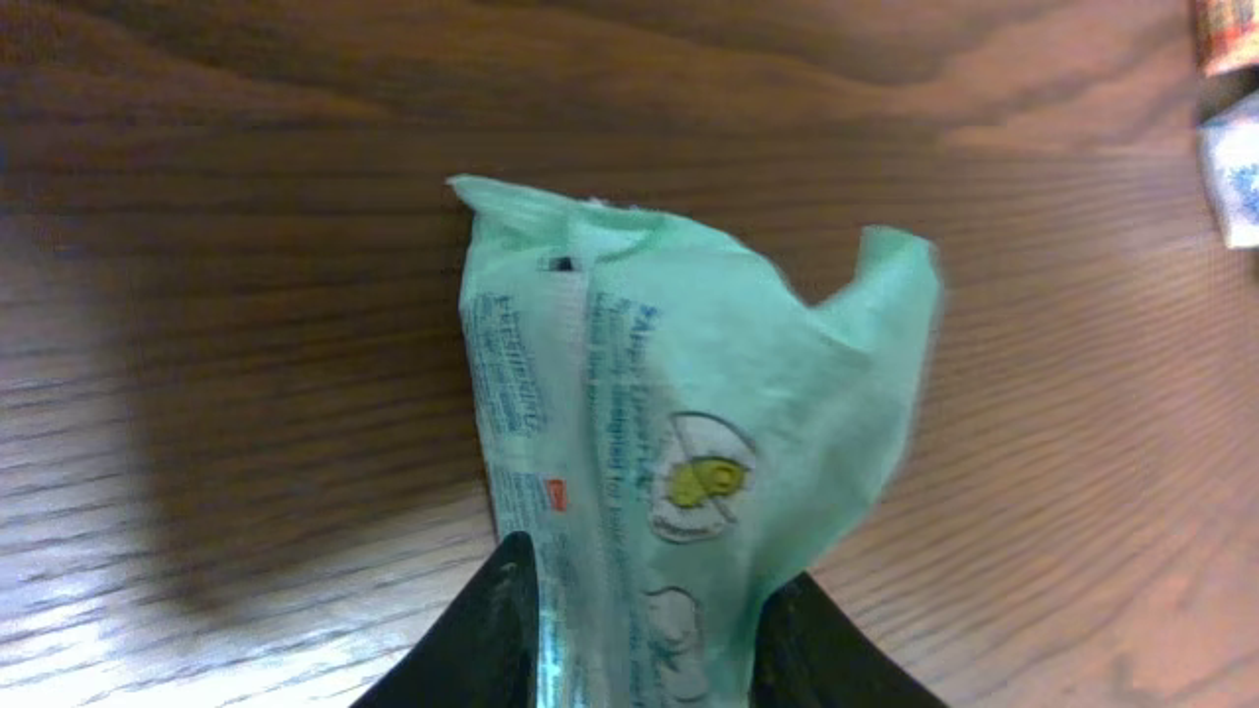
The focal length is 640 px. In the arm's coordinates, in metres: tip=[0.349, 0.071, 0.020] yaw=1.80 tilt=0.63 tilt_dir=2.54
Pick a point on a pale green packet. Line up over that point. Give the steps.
Pale green packet: at (697, 402)
Going straight down, the gripper lands at: (622, 585)
Offset right in the picture ≈ 0.002 m
Offset up in the picture ≈ 0.029 m
Picture right, in the arm's axes = (cos(yaw), sin(yaw)) = (cos(1.80), sin(1.80)) = (-0.227, 0.974)
Picture up, in the arm's axes = (-sin(yaw), cos(yaw)) = (-0.974, -0.227)
Move = offset right × picture right + offset up × picture up = 0.002 × (-0.227, 0.974) + 0.029 × (-0.974, -0.227) = (-0.029, -0.005) m
New position = tip + move = (0.349, 0.071) + (-0.029, -0.005) = (0.320, 0.066) m
Distance to move = √((-0.029)² + (-0.005)²) = 0.029 m
Lined up already (within 0.02 m)? 0.029 ≥ 0.02, so no
